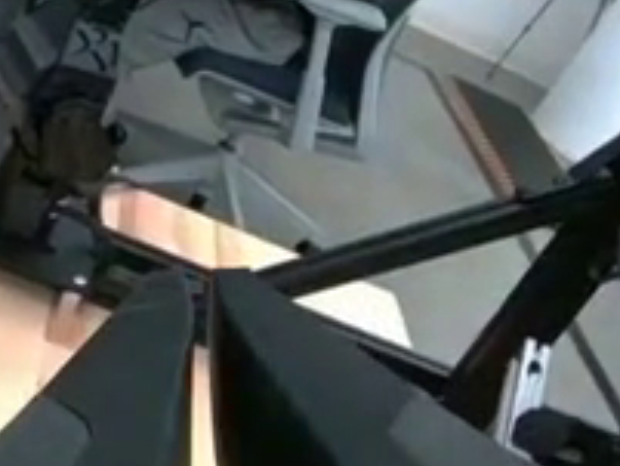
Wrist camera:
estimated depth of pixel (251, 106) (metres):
2.3
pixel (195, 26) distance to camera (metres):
2.1
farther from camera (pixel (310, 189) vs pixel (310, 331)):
pixel (310, 189)
